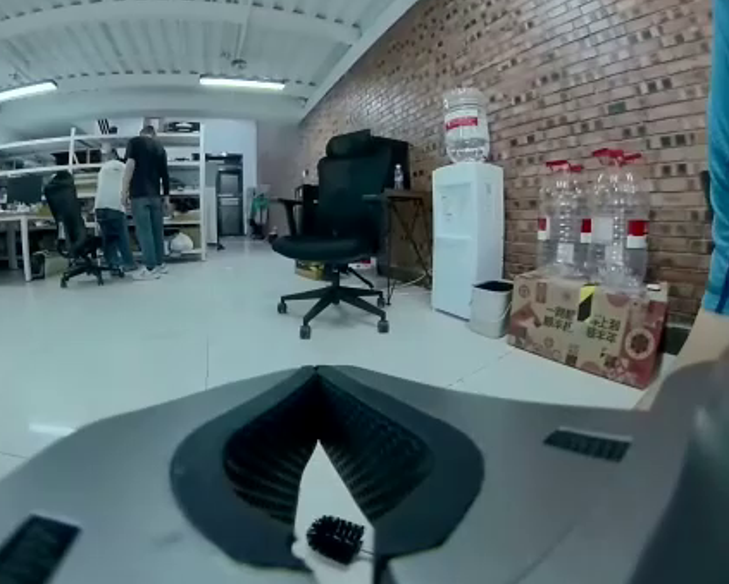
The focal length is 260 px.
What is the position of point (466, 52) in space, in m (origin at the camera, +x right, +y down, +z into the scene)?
(0.780, -1.530, 1.269)

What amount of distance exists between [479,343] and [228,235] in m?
5.511

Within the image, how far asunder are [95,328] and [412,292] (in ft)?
6.771

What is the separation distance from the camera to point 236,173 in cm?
467.4

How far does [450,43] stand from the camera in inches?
52.15

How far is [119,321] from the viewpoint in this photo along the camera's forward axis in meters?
1.078

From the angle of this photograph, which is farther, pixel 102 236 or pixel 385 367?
pixel 102 236

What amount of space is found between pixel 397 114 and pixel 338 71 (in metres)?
1.519

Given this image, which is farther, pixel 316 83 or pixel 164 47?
pixel 316 83

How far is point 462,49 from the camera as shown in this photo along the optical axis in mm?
1276

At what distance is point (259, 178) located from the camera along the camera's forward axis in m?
4.767

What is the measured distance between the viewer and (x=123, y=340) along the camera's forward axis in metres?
0.907

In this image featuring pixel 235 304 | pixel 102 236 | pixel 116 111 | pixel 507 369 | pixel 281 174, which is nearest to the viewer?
pixel 507 369

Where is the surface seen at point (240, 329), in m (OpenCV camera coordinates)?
(-0.608, 0.210, 1.219)

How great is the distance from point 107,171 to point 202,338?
2413mm

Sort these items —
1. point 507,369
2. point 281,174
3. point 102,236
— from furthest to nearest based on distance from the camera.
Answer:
point 281,174 → point 102,236 → point 507,369

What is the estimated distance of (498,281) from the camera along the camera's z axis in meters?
1.368

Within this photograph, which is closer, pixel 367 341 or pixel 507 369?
pixel 507 369

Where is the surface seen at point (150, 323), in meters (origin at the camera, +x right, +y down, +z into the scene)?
(-1.128, 0.227, 1.133)

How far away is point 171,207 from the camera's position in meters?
2.779

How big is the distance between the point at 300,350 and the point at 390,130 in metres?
2.072

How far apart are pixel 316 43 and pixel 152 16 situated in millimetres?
2002

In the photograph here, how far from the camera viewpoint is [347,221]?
1.461 metres
